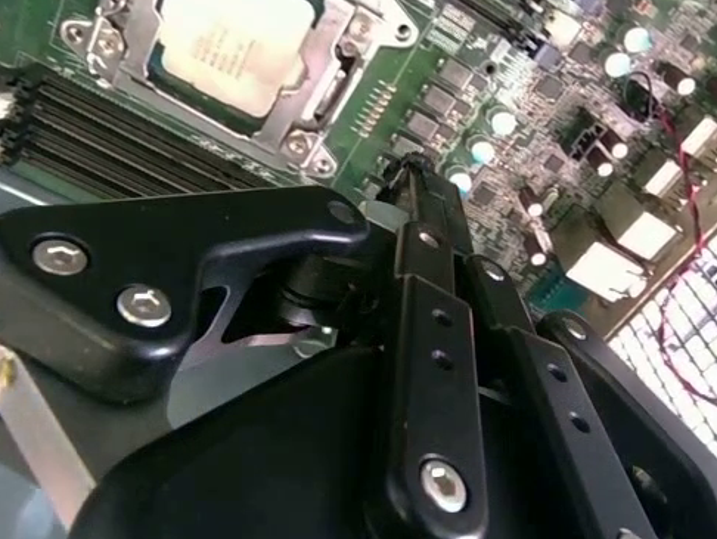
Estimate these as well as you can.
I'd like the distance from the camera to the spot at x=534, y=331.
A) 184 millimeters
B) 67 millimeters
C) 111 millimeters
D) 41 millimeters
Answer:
C) 111 millimeters
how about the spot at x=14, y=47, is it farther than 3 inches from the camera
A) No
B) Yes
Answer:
B) Yes
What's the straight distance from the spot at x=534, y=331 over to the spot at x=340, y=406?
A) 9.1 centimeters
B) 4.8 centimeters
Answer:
B) 4.8 centimeters
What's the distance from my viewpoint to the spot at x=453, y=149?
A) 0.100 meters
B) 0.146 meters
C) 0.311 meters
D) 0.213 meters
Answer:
D) 0.213 meters
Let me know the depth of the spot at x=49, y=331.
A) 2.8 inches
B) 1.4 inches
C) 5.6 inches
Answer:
A) 2.8 inches
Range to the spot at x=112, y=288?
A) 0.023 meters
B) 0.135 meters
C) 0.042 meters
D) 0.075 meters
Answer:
D) 0.075 meters
